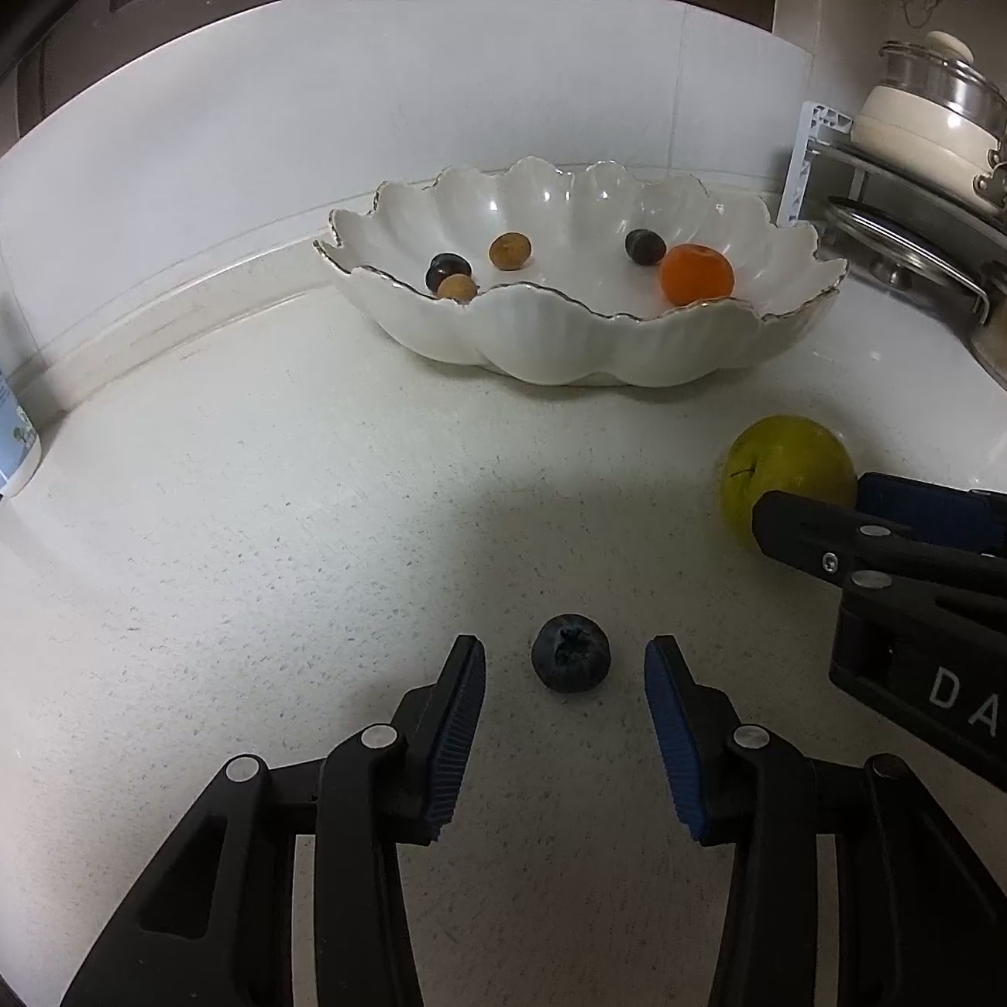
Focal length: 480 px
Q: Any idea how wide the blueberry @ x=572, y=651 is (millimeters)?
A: 22 mm
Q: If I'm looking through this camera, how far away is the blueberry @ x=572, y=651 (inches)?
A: 5.0 in
